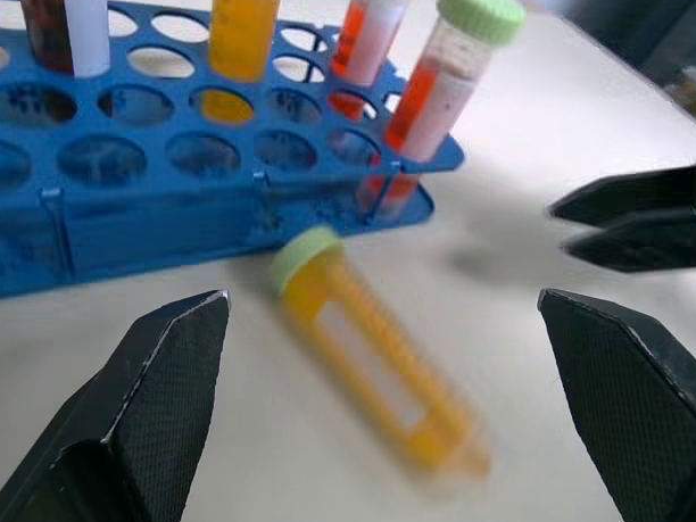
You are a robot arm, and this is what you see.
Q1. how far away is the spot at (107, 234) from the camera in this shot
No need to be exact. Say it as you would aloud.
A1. Sixteen centimetres.

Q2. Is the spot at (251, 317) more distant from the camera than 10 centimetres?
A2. Yes.

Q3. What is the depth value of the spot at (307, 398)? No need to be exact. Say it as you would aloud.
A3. Seventeen centimetres.

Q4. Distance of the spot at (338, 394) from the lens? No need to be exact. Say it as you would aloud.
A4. Seventeen centimetres.

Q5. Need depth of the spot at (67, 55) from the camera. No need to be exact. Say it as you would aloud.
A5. Seventeen centimetres.

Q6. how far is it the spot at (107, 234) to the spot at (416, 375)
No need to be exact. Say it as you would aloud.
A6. Thirteen centimetres.

